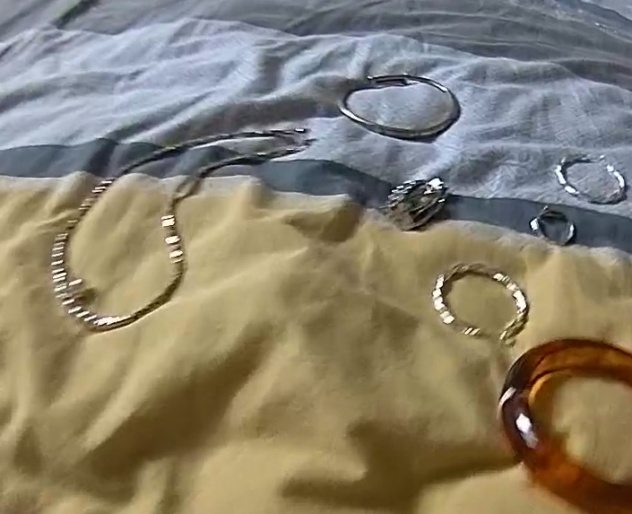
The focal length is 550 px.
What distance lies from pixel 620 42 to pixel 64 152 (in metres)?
0.495

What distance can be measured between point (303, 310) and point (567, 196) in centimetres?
16.6

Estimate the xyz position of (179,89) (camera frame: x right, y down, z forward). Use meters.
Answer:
(-0.092, -0.111, 0.344)

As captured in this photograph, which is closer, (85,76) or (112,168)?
(112,168)

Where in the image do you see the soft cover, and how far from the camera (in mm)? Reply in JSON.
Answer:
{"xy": [185, 411], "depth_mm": 186}

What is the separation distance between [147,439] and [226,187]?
0.427 feet

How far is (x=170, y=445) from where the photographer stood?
0.182 meters

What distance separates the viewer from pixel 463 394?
0.596 feet

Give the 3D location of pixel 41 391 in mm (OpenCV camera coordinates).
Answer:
(-110, 44, 194)

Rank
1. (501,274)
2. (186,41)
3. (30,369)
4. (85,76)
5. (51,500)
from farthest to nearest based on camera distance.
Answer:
(186,41) > (85,76) > (501,274) > (30,369) > (51,500)

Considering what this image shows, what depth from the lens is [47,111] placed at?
338mm

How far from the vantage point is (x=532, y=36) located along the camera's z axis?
43.8 cm

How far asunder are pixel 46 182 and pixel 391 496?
0.817 feet

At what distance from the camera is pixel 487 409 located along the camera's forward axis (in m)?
0.178

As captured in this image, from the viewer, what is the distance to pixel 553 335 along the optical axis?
8.10 inches

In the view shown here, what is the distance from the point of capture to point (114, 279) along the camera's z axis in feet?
0.778

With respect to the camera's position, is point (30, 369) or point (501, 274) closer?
point (30, 369)

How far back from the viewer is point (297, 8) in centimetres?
45.2
